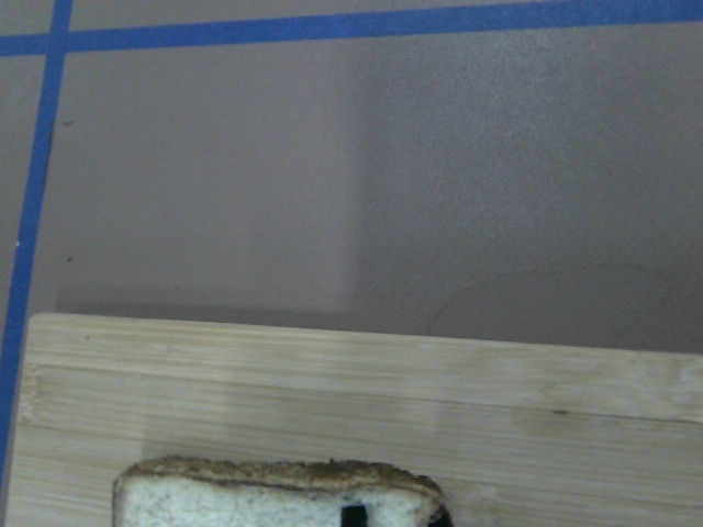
What's the camera depth reading for the surface at (40, 356) in m? Roughly is fine. Number only.

0.19

Please compare the surface at (339, 401) and the surface at (132, 251) and say which is nearer to the camera.

surface at (339, 401)

Estimate the camera's range to the surface at (449, 119). Report lengths in m. Roughly is fine. Number only.

0.19

how far apart the surface at (40, 356) and the surface at (423, 198)
Report lengths in m. Roughly is fine. Number only.

0.16

Answer this for the image: the surface at (163, 19) closer to the camera than the surface at (529, 334)? True or false?

False.

What's the z-distance of the surface at (423, 198) from the camera in m? Roughly is fine. Number only.

0.19

